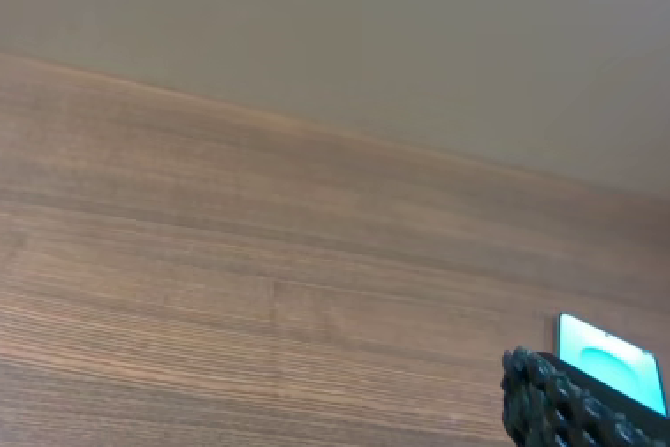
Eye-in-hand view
### What left-right shift would put the TCP in line with the phone at (593, 350)?
(A) 24.0 centimetres left
(B) 24.0 centimetres right
B

### What's the depth of the phone at (593, 350) in this frame?
(A) 27.5 centimetres
(B) 19.1 centimetres
(C) 13.2 centimetres
(D) 39.7 centimetres
D

